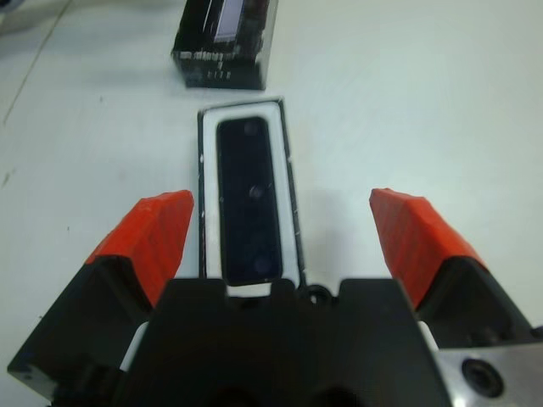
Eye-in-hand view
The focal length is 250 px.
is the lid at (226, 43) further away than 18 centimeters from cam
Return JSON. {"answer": false}
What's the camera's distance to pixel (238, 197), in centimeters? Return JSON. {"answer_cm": 12.6}
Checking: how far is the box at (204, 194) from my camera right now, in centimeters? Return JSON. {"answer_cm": 12.6}
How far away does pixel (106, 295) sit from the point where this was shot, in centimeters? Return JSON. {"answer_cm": 6.9}
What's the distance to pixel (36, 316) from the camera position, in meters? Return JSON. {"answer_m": 0.132}
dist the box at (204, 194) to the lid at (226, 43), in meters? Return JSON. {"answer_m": 0.089}
